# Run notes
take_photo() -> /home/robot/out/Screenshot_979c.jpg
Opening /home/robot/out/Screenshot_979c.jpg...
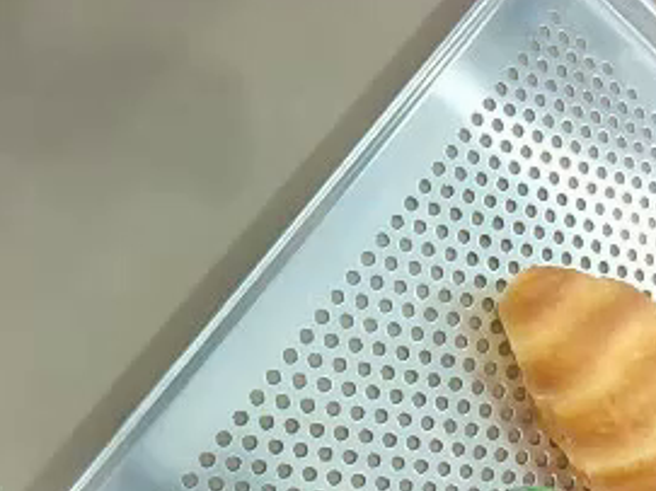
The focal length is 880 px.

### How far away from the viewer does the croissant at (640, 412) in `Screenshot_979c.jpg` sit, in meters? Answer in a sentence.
In camera coordinates, the croissant at (640, 412) in `Screenshot_979c.jpg` has a depth of 0.253 m.

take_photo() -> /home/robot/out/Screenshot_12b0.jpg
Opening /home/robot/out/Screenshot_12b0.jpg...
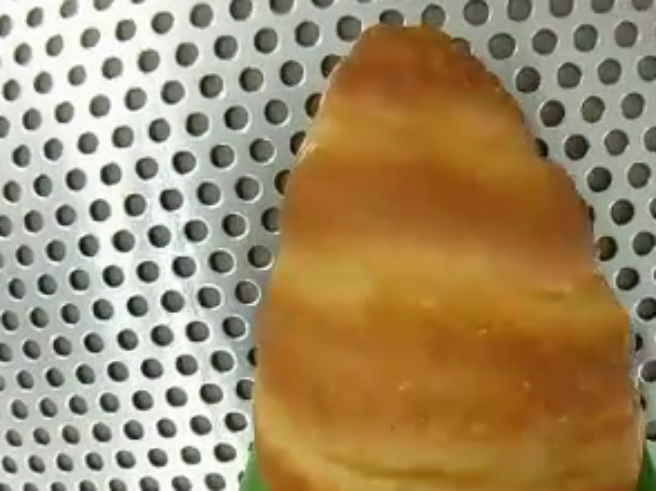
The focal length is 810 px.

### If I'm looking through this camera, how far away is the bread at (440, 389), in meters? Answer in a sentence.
From where the picture was taken, the bread at (440, 389) is about 0.103 m away.

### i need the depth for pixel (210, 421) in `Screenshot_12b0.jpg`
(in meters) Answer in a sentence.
By my estimate, pixel (210, 421) in `Screenshot_12b0.jpg` is 0.173 m from the camera.

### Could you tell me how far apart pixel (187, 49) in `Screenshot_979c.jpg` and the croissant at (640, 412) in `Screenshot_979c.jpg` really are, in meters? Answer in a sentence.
Pixel (187, 49) in `Screenshot_979c.jpg` and the croissant at (640, 412) in `Screenshot_979c.jpg` are 0.182 m apart.

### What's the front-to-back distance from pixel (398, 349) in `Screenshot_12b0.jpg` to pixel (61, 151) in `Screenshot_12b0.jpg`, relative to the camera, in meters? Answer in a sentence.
Subtracting the depth of pixel (398, 349) in `Screenshot_12b0.jpg` from that of pixel (61, 151) in `Screenshot_12b0.jpg` gives 0.063 m.

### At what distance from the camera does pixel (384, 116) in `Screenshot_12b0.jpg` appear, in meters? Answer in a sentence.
Pixel (384, 116) in `Screenshot_12b0.jpg` sits 0.115 m from the camera.

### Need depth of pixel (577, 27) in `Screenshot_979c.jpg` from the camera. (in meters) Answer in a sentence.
The range from the camera to pixel (577, 27) in `Screenshot_979c.jpg` is 0.319 m.

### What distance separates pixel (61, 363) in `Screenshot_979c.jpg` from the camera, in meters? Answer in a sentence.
The range from the camera to pixel (61, 363) in `Screenshot_979c.jpg` is 0.252 m.

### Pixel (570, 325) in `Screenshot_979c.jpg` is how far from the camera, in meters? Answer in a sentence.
The distance between the lens and pixel (570, 325) in `Screenshot_979c.jpg` is 0.262 m.

